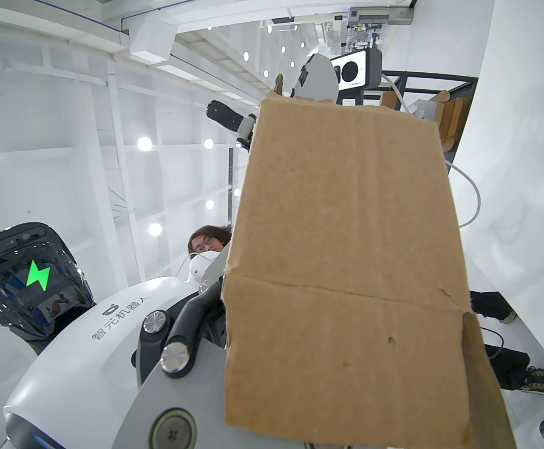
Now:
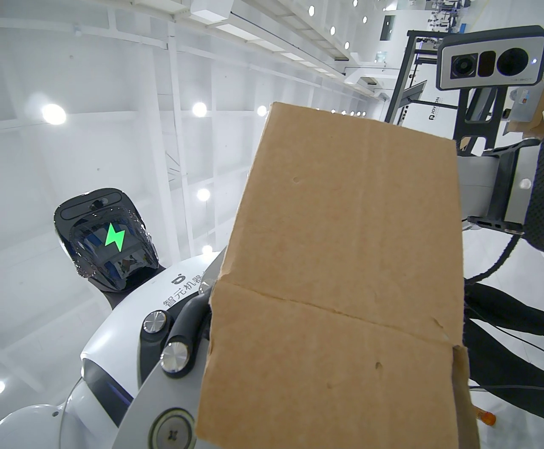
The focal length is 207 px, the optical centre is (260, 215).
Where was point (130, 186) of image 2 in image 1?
[66, 228]
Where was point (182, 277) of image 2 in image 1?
[115, 307]
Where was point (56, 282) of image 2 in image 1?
out of view
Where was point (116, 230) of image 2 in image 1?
[40, 268]
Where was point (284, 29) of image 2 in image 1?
[226, 70]
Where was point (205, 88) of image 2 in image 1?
[149, 124]
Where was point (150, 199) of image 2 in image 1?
[90, 241]
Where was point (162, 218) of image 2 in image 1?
[106, 261]
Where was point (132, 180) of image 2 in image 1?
[68, 222]
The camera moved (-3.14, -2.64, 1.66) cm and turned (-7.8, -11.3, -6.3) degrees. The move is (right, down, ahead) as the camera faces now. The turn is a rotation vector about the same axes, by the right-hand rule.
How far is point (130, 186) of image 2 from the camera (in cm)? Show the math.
Match in image 1: (66, 228)
Lens distortion: small
Corrected for the turn = (66, 228) rotated by (7.8, 11.3, 6.3) degrees = (132, 183)
Disparity in y = 183 - 186 = -3 px, too small to triangulate
Depth ≈ 240.3 cm
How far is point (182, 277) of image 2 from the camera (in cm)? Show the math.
Match in image 1: (115, 307)
Lens distortion: small
Corrected for the turn = (115, 307) rotated by (7.8, 11.3, 6.3) degrees = (167, 256)
Disparity in y = 256 - 277 = -21 px
Pixels from centre = 256 - 215 = 41 px
Depth = (focal length · move down - pixels from centre · move ahead) / disparity = (207 · (-2.64) - 41 · 1.66) / (-21) = (-546.48 - 68.06) / (-21) = -614.54 / (-21) = 29.3 cm
